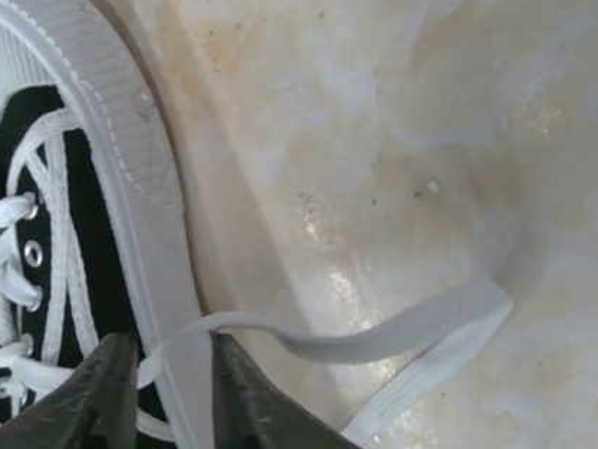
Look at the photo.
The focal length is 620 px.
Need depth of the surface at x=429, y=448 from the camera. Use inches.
Depth: 7.6 in.
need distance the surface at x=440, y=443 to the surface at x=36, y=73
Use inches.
That's roughly 6.6 in.
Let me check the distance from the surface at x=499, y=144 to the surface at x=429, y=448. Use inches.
Best guess: 3.6 in.
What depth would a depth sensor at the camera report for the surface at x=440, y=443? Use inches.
Its depth is about 7.5 in.
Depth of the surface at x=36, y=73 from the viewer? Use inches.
Close to 7.3 in.
